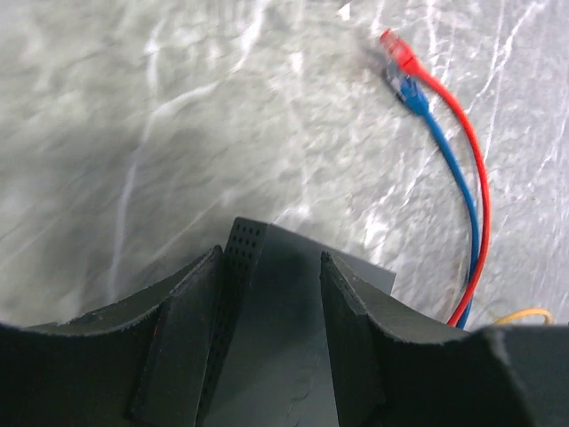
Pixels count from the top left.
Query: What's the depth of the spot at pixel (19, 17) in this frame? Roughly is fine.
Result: The spot at pixel (19, 17) sits about 103 millimeters away.
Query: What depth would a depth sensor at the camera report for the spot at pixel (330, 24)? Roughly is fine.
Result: It's 181 millimeters away.
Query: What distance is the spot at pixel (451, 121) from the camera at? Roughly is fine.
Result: It's roughly 271 millimeters from the lens.
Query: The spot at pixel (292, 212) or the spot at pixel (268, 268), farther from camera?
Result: The spot at pixel (292, 212) is further.
